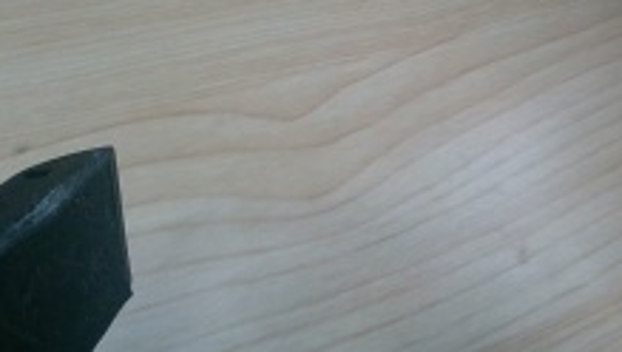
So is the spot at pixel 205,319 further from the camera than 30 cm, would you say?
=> no
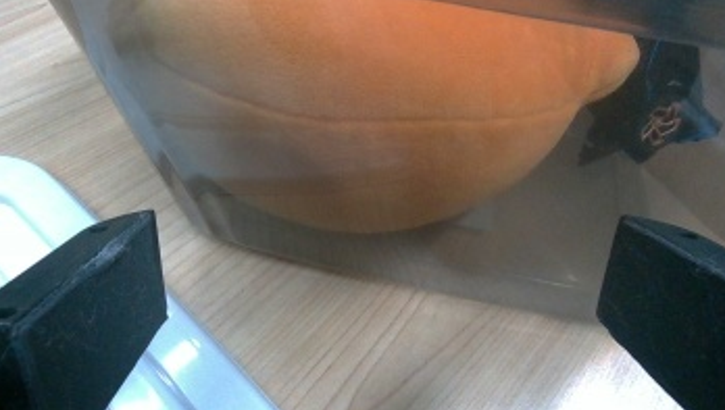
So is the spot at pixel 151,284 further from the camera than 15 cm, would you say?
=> no
